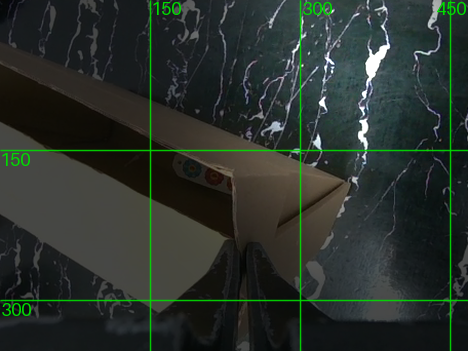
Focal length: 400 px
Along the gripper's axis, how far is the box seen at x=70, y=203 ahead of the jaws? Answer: 2.1 inches.
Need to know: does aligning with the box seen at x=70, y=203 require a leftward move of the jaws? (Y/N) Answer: Y.
